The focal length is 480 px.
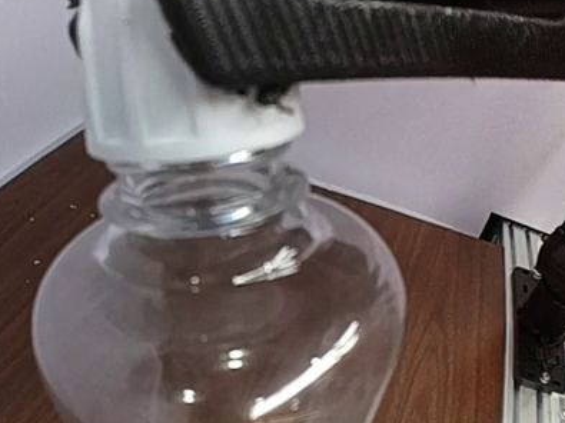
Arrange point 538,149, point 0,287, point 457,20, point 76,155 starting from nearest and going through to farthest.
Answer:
point 457,20 → point 0,287 → point 538,149 → point 76,155

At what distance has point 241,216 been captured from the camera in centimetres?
6.7

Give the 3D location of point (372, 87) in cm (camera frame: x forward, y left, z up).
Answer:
(67.3, -13.1, 17.7)

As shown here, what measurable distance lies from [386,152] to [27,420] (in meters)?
0.59

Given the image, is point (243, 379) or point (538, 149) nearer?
point (243, 379)

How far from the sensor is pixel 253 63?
0.05 metres

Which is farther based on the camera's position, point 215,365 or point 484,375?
point 484,375

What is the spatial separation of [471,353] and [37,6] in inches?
29.49

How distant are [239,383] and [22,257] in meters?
0.54

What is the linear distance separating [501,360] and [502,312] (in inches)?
3.16

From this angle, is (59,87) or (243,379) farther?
(59,87)

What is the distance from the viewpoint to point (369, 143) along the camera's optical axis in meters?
0.72

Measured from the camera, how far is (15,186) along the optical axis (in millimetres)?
621

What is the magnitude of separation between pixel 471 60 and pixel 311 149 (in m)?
0.70

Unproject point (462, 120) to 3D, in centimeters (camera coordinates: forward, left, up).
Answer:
(65.5, -26.0, 13.0)

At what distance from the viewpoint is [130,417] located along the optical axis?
0.06 m

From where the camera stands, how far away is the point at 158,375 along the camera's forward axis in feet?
0.20

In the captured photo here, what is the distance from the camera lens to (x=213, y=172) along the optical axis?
6.0 cm

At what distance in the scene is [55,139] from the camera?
74.6 cm

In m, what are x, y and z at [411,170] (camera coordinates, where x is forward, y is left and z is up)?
(0.720, -0.198, 0.062)

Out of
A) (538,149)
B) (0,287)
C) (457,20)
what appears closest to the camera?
(457,20)

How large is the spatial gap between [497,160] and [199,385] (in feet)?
2.29

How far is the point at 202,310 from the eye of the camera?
65mm
